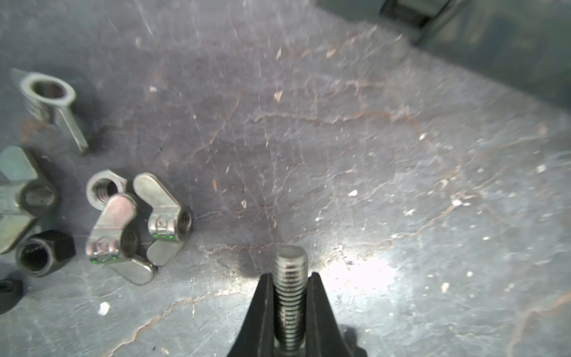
depth of point (209, 306) = 5 in
point (400, 54) depth value = 5 in
point (355, 112) to point (209, 306) straight line = 6 in
